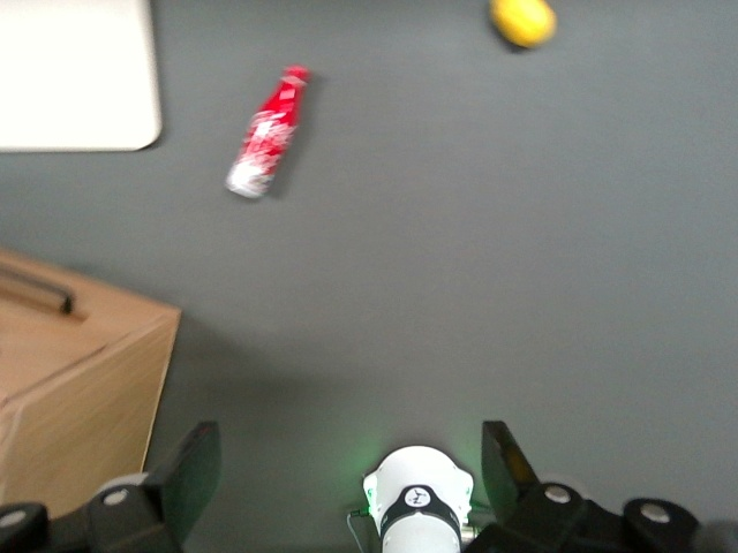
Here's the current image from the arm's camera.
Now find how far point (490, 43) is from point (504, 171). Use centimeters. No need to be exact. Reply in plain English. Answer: A straight line from point (504, 171) to point (490, 43) would be 18 cm long.
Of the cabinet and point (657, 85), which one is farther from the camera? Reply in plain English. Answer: Between point (657, 85) and the cabinet, the greater distance from the camera belongs to point (657, 85).
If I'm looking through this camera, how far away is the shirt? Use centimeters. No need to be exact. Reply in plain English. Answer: I'd need a view that shows the shirt, and this one doesn't.
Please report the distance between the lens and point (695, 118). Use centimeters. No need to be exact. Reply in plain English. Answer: The depth at point (695, 118) is 63 cm.
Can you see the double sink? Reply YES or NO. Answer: NO.
